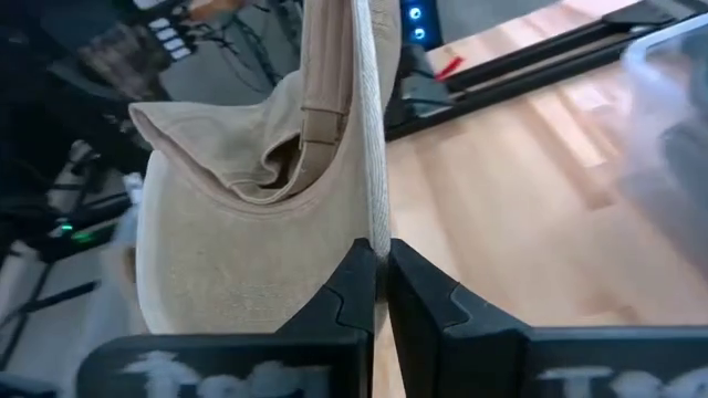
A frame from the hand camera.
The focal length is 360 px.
The direct distance between the spot at (435, 128) and the hat located at (231, 243) works out to 380 millimetres.
In this photo, of the spot at (564, 185) and the hat located at (231, 243), the more distant one is the spot at (564, 185).
Of the spot at (625, 134) and the spot at (435, 128), the one farther from the camera is the spot at (435, 128).
The camera is separated from the spot at (569, 114) by 447 millimetres.
Measured from the camera, the spot at (645, 245) is 329 millimetres away.
In camera coordinates, the spot at (499, 176) has a depth of 425 millimetres.
